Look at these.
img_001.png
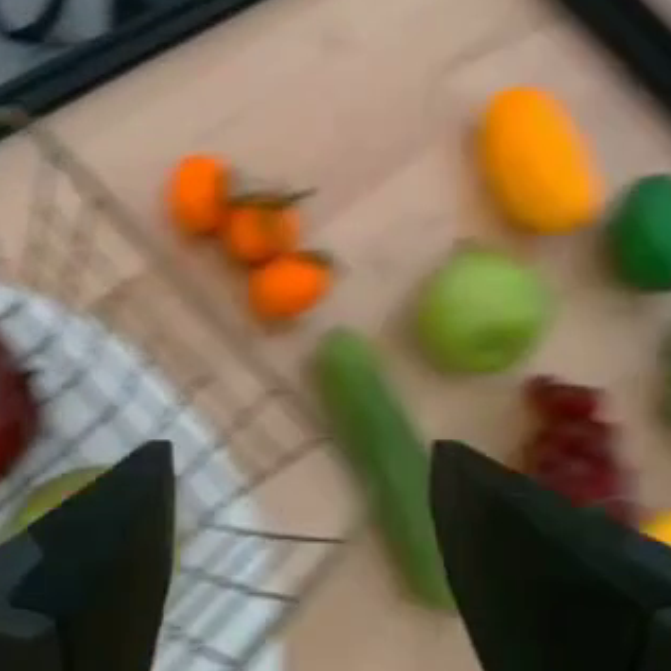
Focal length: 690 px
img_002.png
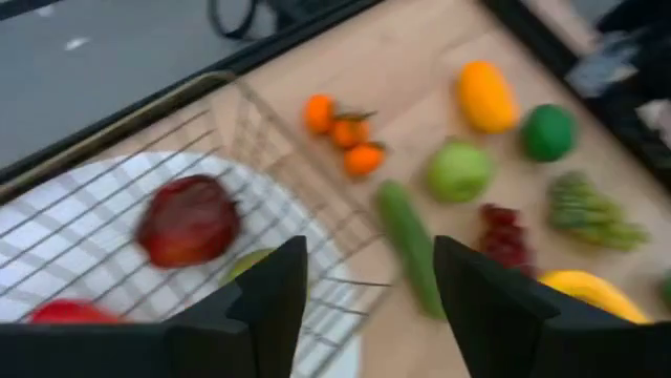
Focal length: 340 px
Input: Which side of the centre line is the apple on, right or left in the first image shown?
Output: Right
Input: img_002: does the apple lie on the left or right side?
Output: Right
